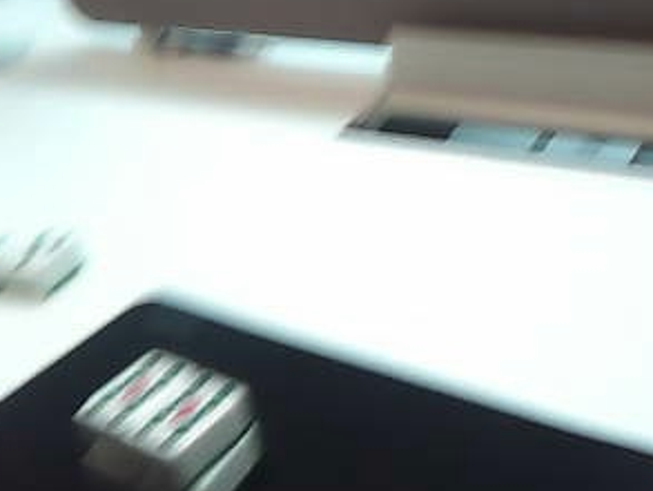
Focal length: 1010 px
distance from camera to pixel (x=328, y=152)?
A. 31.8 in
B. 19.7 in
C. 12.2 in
A
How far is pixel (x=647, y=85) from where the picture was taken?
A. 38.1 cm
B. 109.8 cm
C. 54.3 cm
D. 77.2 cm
D
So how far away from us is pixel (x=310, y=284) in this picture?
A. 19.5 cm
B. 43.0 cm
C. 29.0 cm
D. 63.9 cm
D
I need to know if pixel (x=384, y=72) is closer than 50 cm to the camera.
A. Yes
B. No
B
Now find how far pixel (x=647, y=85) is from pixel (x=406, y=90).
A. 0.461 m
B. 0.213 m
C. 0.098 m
B
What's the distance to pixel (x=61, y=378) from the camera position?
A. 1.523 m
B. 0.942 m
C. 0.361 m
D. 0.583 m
D
